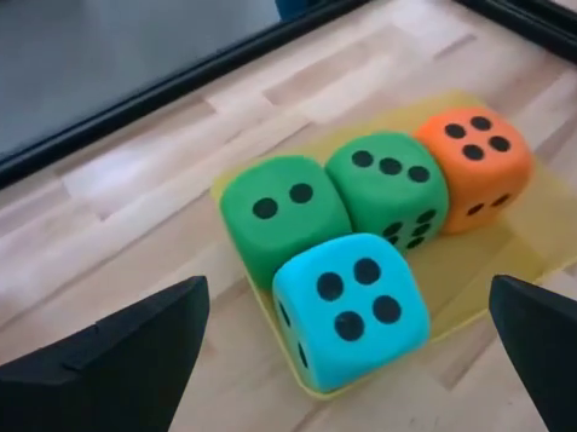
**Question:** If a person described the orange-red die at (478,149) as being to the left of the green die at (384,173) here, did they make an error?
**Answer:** Yes.

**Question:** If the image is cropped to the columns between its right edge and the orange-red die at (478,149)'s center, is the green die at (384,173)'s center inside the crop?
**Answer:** No.

